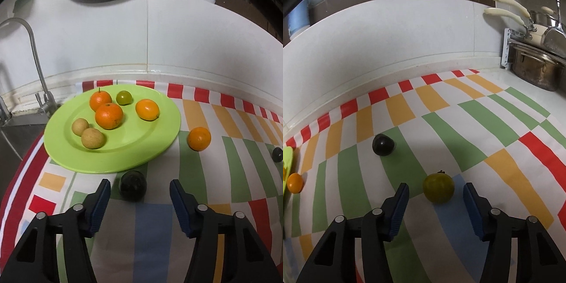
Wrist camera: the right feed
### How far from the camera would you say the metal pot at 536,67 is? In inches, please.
approx. 10.1 inches

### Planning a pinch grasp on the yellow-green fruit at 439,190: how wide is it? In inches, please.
approx. 1.1 inches

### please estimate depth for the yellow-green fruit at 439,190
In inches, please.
approx. 4.2 inches

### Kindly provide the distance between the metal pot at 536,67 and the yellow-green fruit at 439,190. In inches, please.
approx. 16.9 inches

